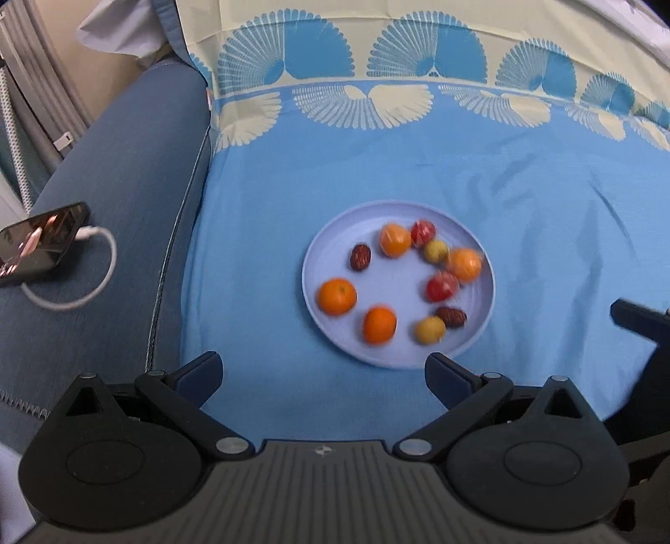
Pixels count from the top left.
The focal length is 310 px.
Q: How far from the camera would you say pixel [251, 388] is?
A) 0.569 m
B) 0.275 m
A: B)
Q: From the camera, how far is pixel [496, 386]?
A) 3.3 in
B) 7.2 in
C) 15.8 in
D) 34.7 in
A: A)
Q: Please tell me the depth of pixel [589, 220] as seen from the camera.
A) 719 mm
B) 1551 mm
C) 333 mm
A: C)
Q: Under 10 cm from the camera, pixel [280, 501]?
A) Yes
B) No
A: A)
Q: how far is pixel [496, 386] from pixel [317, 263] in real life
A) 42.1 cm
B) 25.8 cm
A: B)
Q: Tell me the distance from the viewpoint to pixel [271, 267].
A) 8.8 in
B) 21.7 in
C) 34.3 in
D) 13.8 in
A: D)
